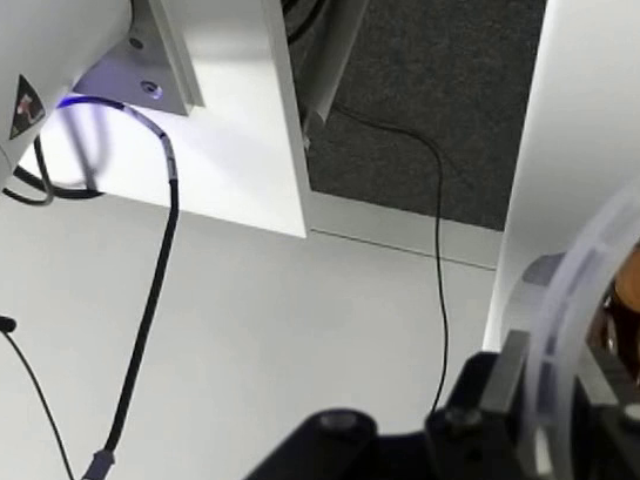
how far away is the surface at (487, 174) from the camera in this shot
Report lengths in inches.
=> 76.1in
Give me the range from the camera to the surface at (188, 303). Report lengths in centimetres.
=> 207.0cm
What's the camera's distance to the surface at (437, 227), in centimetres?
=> 217.3cm
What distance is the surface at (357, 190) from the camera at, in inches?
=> 86.1in
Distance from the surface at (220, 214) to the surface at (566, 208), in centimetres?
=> 48.5cm
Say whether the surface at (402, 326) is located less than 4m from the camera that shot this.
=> yes
